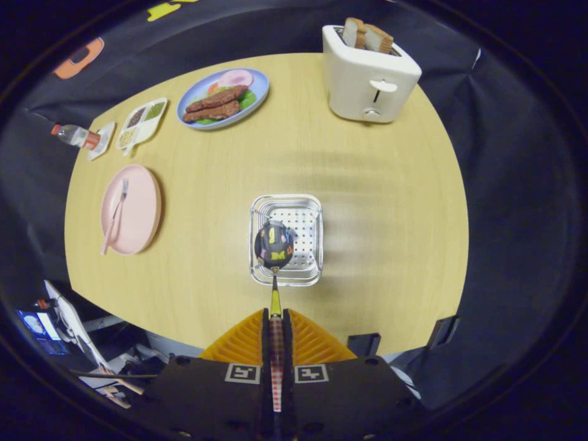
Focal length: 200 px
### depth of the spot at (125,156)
0.346 m

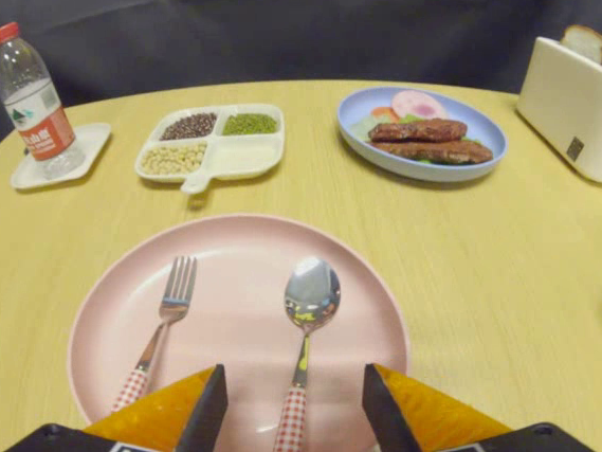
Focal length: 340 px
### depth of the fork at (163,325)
0.210 m

